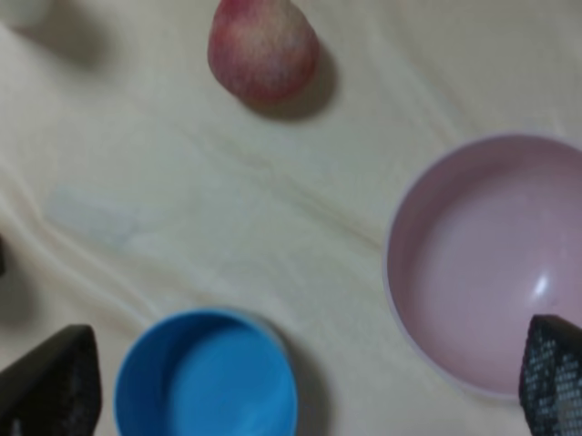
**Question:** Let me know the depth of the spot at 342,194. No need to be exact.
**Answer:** 39 cm

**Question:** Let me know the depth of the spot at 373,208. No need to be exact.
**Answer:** 39 cm

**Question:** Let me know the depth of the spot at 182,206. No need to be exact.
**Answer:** 40 cm

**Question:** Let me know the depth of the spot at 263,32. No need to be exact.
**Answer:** 33 cm

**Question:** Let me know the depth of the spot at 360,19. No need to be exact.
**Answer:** 39 cm

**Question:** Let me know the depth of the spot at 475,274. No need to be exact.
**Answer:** 38 cm

